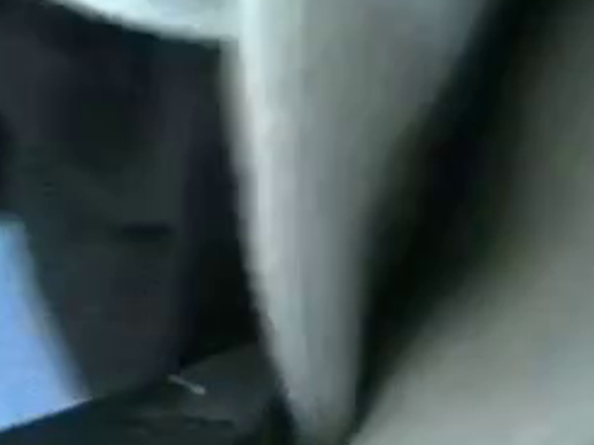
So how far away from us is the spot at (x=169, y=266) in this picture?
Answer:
Approximately 106 millimeters
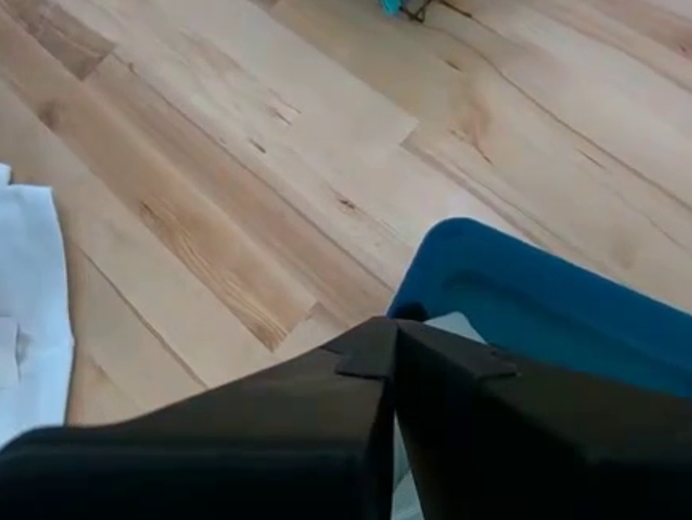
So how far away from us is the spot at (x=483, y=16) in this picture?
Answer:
Approximately 349 millimeters
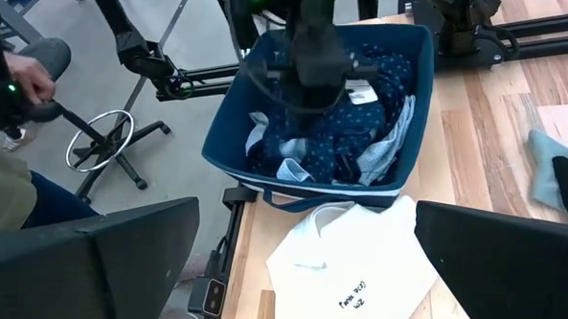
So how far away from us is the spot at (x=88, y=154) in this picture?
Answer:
Approximately 1881 millimeters
